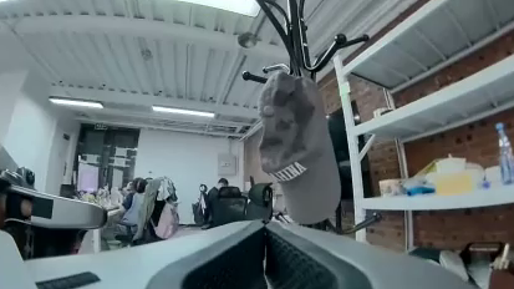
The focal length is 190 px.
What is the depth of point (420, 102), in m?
0.696
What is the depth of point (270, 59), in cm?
234.5
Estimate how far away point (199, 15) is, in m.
1.830
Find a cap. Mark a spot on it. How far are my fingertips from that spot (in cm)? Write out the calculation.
Where the fingertips would meet: pixel (251, 222), depth ≈ 10.7 cm
Cap: pixel (296, 155), depth ≈ 27.6 cm
Forward = object depth − fingertip depth = 27.6 − 10.7 = 16.9 cm
Right of the fingertips ≈ 5.7 cm
Down from the fingertips ≈ -2.2 cm
Straight-line distance = √(forward² + right² + down²) = √(16.9² + 5.7² + (-2.2)²) = 18.0 cm
